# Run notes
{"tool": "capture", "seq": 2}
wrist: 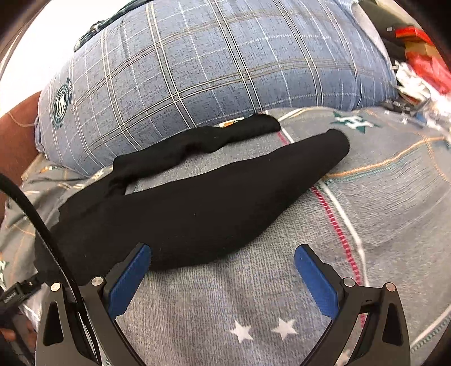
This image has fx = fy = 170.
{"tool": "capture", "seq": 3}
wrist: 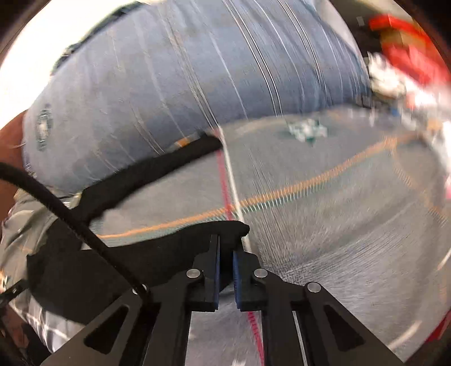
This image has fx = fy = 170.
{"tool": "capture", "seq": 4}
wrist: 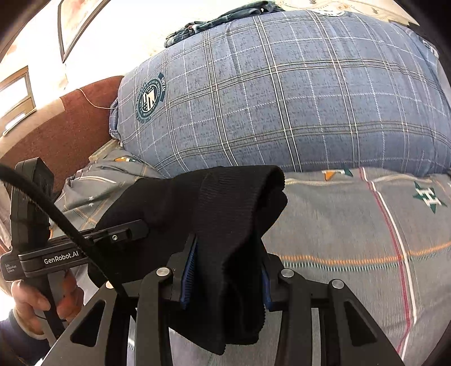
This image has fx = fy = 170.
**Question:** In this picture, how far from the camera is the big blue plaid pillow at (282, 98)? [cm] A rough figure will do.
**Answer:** From the look of it, the big blue plaid pillow at (282, 98) is 34 cm from the camera.

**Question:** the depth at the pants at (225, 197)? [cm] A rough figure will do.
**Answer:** The photo places the pants at (225, 197) at a depth of 11 cm.

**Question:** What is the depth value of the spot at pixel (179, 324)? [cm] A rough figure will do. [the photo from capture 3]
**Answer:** From where the picture was taken, the spot at pixel (179, 324) is about 5 cm away.

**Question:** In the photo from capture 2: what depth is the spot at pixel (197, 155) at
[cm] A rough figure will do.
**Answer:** The spot at pixel (197, 155) appears at a camera distance of 27 cm.

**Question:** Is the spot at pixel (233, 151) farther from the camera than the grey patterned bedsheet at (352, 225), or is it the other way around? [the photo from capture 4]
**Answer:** Of the spot at pixel (233, 151) and the grey patterned bedsheet at (352, 225), the more remote from the camera is the spot at pixel (233, 151).

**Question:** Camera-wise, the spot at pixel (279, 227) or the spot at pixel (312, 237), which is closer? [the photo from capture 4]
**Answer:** The spot at pixel (279, 227) and the spot at pixel (312, 237) differ in depth, and the closer of them is the spot at pixel (312, 237).

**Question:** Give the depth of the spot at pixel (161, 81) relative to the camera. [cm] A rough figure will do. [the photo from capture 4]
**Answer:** The spot at pixel (161, 81) appears at a camera distance of 44 cm.

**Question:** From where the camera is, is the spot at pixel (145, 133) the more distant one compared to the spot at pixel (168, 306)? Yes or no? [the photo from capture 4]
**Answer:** yes

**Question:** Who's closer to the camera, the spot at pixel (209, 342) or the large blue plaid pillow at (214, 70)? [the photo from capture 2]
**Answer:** Measured from the camera, the closer of the spot at pixel (209, 342) and the large blue plaid pillow at (214, 70) is the spot at pixel (209, 342).

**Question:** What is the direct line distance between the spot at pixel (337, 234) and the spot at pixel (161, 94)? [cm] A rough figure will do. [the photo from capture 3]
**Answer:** The distance separating the spot at pixel (337, 234) and the spot at pixel (161, 94) is roughly 42 cm.

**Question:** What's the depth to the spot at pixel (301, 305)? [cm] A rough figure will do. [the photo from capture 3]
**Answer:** The z-distance from the camera to the spot at pixel (301, 305) is 6 cm.

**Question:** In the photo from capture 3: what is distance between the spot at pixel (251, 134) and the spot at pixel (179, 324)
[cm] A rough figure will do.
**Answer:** Measured in 3D, the distance from the spot at pixel (251, 134) to the spot at pixel (179, 324) is 31 cm.

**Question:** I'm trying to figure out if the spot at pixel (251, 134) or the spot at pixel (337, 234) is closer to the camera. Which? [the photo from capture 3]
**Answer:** Comparing how far the spot at pixel (251, 134) and the spot at pixel (337, 234) are from the camera, the nearer is the spot at pixel (337, 234).

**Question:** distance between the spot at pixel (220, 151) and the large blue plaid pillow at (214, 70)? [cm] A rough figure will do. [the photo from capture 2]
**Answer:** The vector from the spot at pixel (220, 151) to the large blue plaid pillow at (214, 70) has a length of 21 cm.

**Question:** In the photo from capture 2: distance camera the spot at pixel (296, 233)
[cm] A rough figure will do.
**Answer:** The range from the camera to the spot at pixel (296, 233) is 14 cm.

